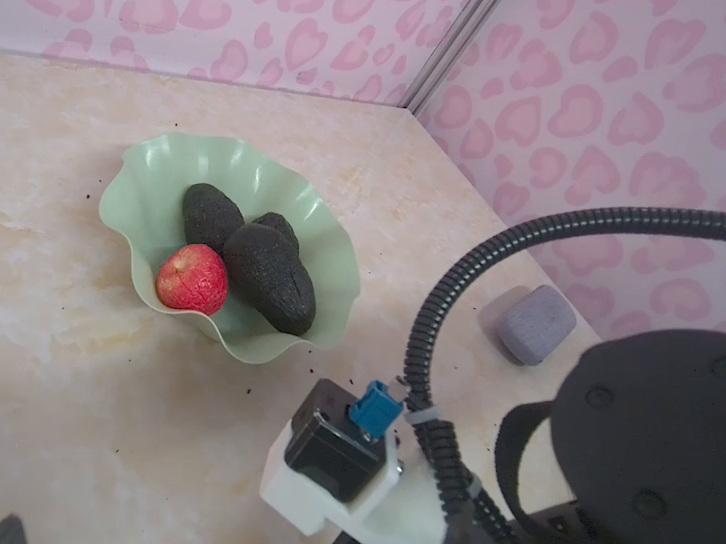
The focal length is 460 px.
Please verify whether the lens is less than 42 cm from the spot at (479, 127). Format: JSON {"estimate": false}
please estimate depth for the spot at (451, 440)
(in cm) A rough figure will do. Format: JSON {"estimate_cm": 18}
The spot at (426, 462) is it farther from camera than the spot at (533, 19)? Format: JSON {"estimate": false}
What is the depth value of the spot at (386, 144)? (in cm) A rough figure will do. Format: JSON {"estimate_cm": 78}
So which is further, the spot at (160, 15) or the spot at (511, 194)? Format: JSON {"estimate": "spot at (511, 194)"}
Quick check: how far is the spot at (479, 127) from the spot at (451, 440)? (in cm) A rough figure will do. Format: JSON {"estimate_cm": 80}
I'd like to know the distance between the spot at (426, 462) and the spot at (511, 194). (in cm) A rough figure will do. Format: JSON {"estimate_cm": 75}
